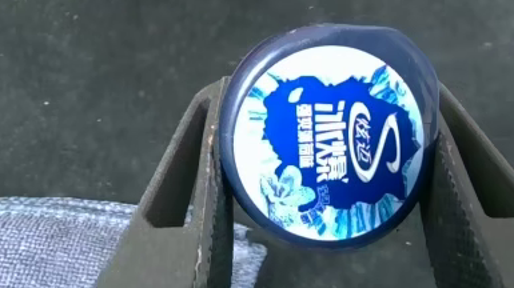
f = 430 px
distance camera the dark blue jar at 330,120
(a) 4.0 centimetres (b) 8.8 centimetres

b

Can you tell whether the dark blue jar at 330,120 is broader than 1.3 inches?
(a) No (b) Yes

b

